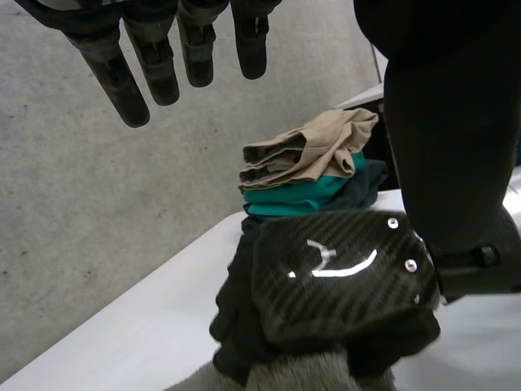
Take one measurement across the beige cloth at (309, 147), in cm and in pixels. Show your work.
True span ≈ 23.2 cm
Opposite edges: (244, 157), (367, 139)
Span in the image = √((367 - 244)² + (157 - 139)²) = 124 px
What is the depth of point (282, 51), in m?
1.337
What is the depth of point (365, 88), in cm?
222.0
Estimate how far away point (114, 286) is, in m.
0.661
